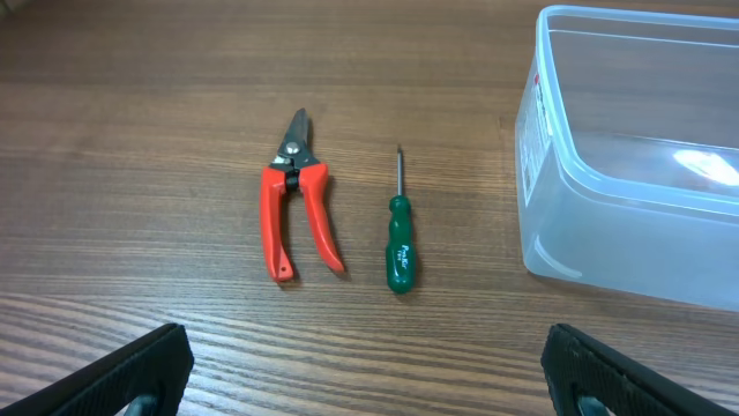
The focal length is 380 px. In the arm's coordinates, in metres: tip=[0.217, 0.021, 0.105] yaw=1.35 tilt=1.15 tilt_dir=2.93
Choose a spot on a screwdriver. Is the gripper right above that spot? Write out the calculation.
Screwdriver: pixel (401, 250)
Where the gripper would land: below the picture
Error right in the picture ≈ 0.020 m
Error up in the picture ≈ 0.096 m
Picture right, in the arm's axes = (cos(yaw), sin(yaw)) = (cos(1.35), sin(1.35)) = (0.219, 0.976)
Picture up, in the arm's axes = (-sin(yaw), cos(yaw)) = (-0.976, 0.219)
Move = error right * picture right + error up * picture up = 0.020 * (0.219, 0.976) + 0.096 * (-0.976, 0.219) = (-0.089, 0.041) m
New position = tip + move = (0.217, 0.021) + (-0.089, 0.041) = (0.128, 0.062) m
Distance to move = sqrt((-0.089)^2 + 0.041^2) = 0.098 m
Lined up (within 0.02 m)? 0.098 >= 0.02, so no
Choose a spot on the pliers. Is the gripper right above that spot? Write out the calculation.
Pliers: pixel (296, 171)
Where the gripper would land: below the picture
Error right in the picture ≈ -0.058 m
Error up in the picture ≈ 0.170 m
Picture right, in the arm's axes = (cos(yaw), sin(yaw)) = (cos(1.35), sin(1.35)) = (0.219, 0.976)
Picture up, in the arm's axes = (-sin(yaw), cos(yaw)) = (-0.976, 0.219)
Move = error right * picture right + error up * picture up = -0.058 * (0.219, 0.976) + 0.170 * (-0.976, 0.219) = (-0.179, -0.019) m
New position = tip + move = (0.217, 0.021) + (-0.179, -0.019) = (0.038, 0.002) m
Distance to move = sqrt((-0.179)^2 + (-0.019)^2) = 0.180 m
Lined up (within 0.02 m)? 0.180 >= 0.02, so no
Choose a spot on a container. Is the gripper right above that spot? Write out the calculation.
Container: pixel (627, 123)
Where the gripper would land: below the picture
Error right in the picture ≈ 0.219 m
Error up in the picture ≈ 0.226 m
Picture right, in the arm's axes = (cos(yaw), sin(yaw)) = (cos(1.35), sin(1.35)) = (0.219, 0.976)
Picture up, in the arm's axes = (-sin(yaw), cos(yaw)) = (-0.976, 0.219)
Move = error right * picture right + error up * picture up = 0.219 * (0.219, 0.976) + 0.226 * (-0.976, 0.219) = (-0.173, 0.263) m
New position = tip + move = (0.217, 0.021) + (-0.173, 0.263) = (0.044, 0.284) m
Distance to move = sqrt((-0.173)^2 + 0.263^2) = 0.315 m
Lined up (within 0.02 m)? 0.315 >= 0.02, so no
